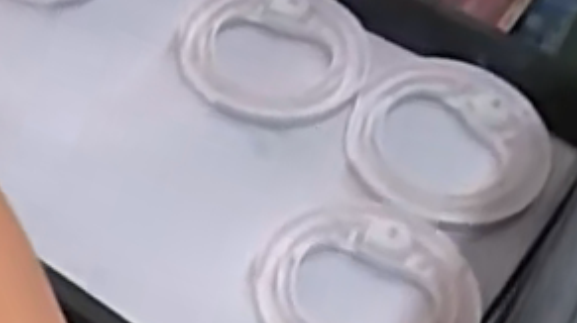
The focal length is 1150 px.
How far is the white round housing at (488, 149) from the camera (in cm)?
77.0
